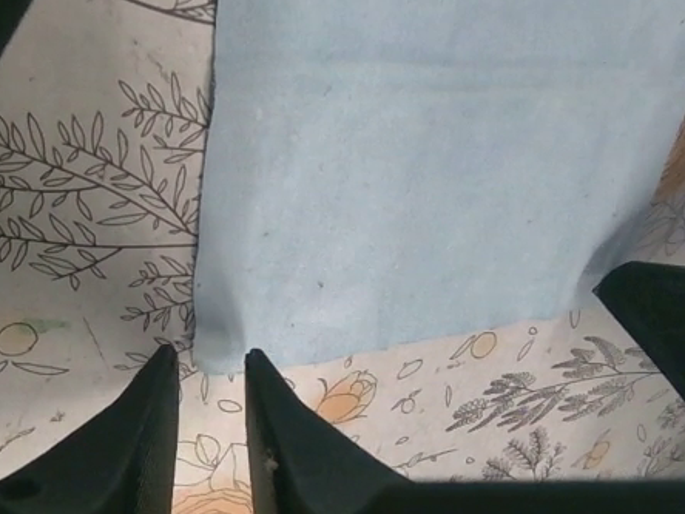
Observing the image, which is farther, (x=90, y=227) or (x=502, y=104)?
(x=502, y=104)

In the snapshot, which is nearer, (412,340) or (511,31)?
(511,31)

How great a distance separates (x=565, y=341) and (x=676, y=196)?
0.053 m

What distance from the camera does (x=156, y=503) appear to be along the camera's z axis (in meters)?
0.099

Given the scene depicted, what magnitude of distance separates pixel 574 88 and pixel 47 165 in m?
0.127

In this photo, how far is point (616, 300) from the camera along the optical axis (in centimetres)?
20.1

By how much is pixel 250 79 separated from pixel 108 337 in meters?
0.061

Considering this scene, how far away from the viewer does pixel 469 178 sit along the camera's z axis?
6.69 inches

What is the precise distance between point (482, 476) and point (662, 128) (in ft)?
0.403

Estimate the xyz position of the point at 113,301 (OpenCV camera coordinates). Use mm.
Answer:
(-48, 9, 133)

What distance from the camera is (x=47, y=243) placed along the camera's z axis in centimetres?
11.9

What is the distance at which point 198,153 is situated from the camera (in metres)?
0.129

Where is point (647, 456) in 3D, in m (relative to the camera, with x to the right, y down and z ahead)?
(0.122, 0.082, 0.292)

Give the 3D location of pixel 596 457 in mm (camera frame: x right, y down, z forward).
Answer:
(95, 77, 271)

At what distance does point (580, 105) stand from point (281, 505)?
0.454ft

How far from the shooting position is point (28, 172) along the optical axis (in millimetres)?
112

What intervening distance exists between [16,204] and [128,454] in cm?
5.7

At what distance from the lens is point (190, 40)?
118mm

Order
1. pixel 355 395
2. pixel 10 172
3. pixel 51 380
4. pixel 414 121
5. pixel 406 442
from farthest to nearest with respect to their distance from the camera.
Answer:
pixel 406 442
pixel 355 395
pixel 414 121
pixel 51 380
pixel 10 172

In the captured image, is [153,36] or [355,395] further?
[355,395]

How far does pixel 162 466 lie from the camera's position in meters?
0.106

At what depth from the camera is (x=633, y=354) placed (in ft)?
0.812

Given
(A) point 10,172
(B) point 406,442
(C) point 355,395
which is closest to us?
(A) point 10,172
